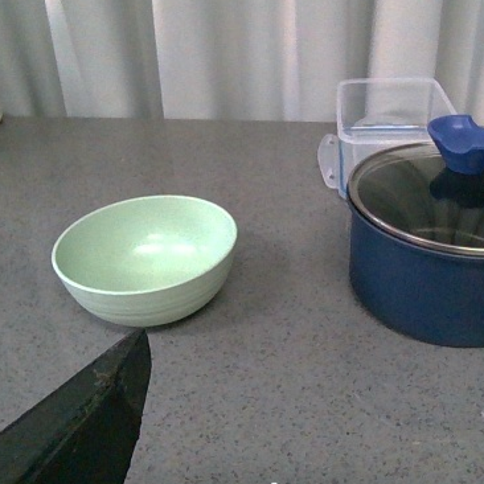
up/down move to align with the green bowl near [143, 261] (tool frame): Down 7 in.
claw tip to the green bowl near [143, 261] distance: 15 in.
